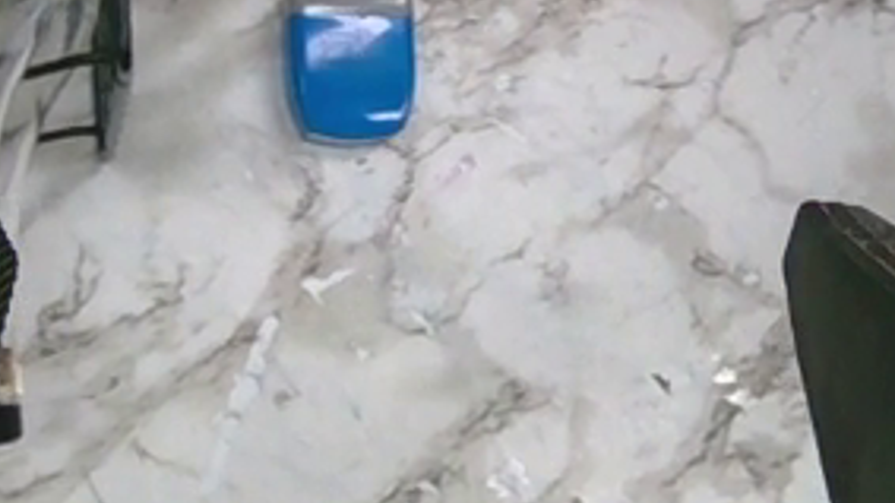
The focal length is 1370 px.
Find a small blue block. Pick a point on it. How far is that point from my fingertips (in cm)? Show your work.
Where the fingertips would meet: at (395, 234), depth ≈ 14.9 cm
Small blue block: at (343, 20), depth ≈ 46.0 cm
Ahead = object depth - fingertip depth = 46.0 - 14.9 = 31.1 cm
Right of the fingertips ≈ -3.3 cm
Down from the fingertips ≈ -3.2 cm
Distance = √(ahead² + right² + down²) = √(31.1² + (-3.3)² + (-3.2)²) = 31.4 cm
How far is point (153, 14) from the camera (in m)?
0.466
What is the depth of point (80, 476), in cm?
42.6
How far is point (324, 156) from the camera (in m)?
0.473
